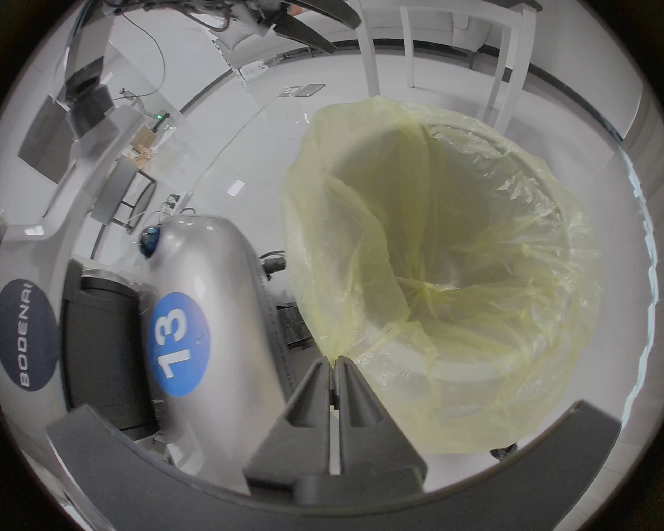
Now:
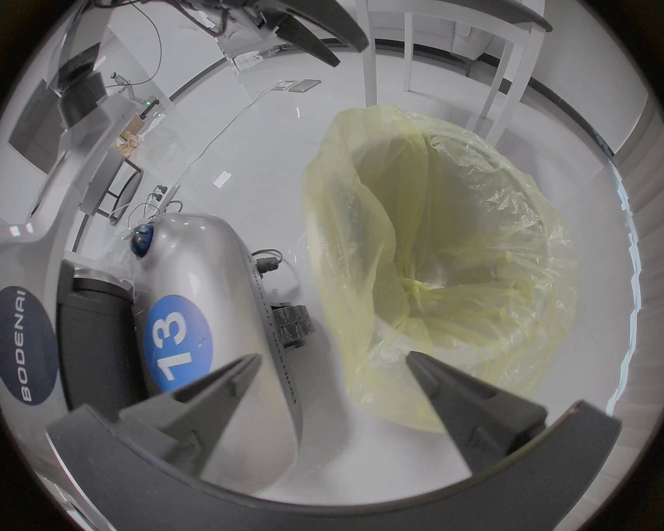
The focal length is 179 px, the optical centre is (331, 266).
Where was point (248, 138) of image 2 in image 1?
[257, 145]
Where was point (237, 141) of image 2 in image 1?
[247, 149]
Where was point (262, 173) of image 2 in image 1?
[272, 178]
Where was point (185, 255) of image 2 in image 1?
[190, 254]
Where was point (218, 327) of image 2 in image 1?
[218, 325]
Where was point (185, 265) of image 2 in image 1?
[190, 264]
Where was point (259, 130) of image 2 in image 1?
[268, 137]
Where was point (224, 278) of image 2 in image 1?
[227, 276]
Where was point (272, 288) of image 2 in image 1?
[282, 289]
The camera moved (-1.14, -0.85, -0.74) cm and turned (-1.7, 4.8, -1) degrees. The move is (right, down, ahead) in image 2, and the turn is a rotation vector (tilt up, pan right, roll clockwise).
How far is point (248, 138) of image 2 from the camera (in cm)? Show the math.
Match in image 1: (257, 145)
Lens distortion: too large to triangulate
Depth ≈ 59.4 cm
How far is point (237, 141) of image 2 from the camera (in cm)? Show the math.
Match in image 1: (247, 149)
Lens distortion: too large to triangulate
Depth ≈ 60.5 cm
